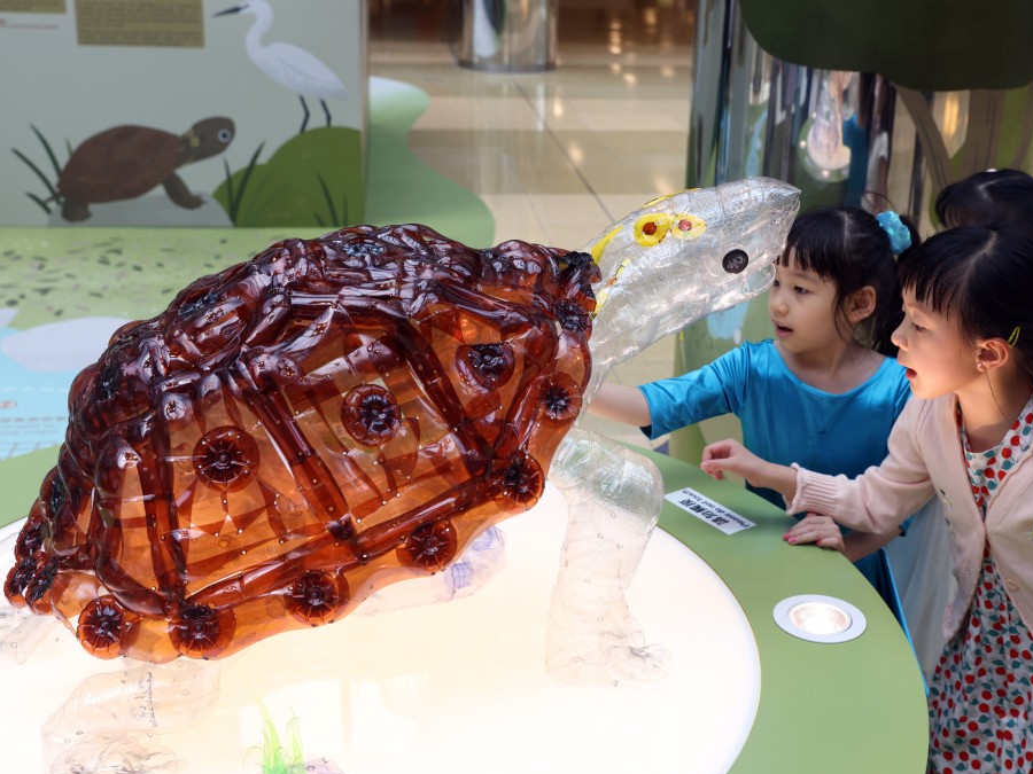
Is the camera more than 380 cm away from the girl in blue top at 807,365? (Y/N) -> N
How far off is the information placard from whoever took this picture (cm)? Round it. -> 231 cm
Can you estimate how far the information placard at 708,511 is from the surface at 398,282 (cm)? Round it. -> 66 cm
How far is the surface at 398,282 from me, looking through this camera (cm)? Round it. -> 182 cm
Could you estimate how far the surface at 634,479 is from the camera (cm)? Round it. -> 201 cm
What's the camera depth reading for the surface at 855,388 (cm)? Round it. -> 236 cm
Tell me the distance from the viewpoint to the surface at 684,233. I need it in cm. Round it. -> 206 cm
